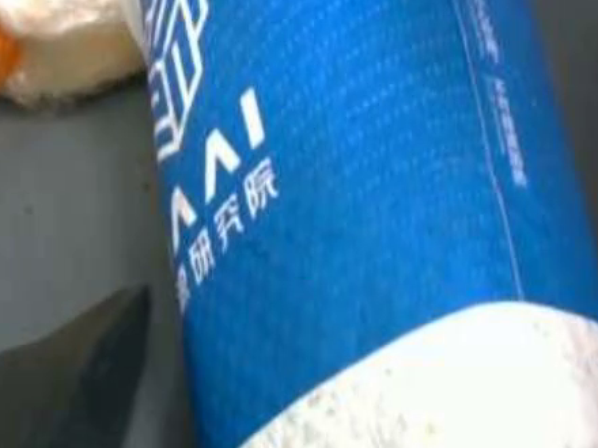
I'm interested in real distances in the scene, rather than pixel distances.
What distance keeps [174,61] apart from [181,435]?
54 mm

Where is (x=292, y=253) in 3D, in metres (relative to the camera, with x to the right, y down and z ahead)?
(-0.001, 0.003, 0.090)

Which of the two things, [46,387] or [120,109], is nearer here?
[46,387]

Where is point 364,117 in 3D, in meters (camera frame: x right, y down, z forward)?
(0.009, -0.011, 0.092)

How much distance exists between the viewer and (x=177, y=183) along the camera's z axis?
0.365 ft

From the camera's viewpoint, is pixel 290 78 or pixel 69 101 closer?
pixel 290 78

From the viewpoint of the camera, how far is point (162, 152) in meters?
0.12

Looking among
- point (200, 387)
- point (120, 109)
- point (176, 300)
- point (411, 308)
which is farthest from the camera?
point (120, 109)

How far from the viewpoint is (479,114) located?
0.09 m

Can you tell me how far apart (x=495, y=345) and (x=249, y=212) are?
3.8cm

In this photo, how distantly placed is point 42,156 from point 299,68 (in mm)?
109

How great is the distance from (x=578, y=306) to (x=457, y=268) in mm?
18

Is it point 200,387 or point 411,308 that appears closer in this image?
point 411,308

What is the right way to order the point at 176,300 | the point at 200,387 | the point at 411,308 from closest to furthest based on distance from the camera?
the point at 411,308
the point at 200,387
the point at 176,300

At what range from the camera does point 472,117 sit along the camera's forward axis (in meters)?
0.09

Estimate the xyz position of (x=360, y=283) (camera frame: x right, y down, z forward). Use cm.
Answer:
(0.8, 0.6, 8.4)

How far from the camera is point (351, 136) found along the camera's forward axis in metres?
0.09

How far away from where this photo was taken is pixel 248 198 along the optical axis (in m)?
0.10

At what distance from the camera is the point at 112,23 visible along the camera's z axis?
0.18 m

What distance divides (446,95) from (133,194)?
103 mm

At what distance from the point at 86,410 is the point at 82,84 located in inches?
4.37

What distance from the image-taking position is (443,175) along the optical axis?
0.09m

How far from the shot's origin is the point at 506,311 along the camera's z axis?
0.08m
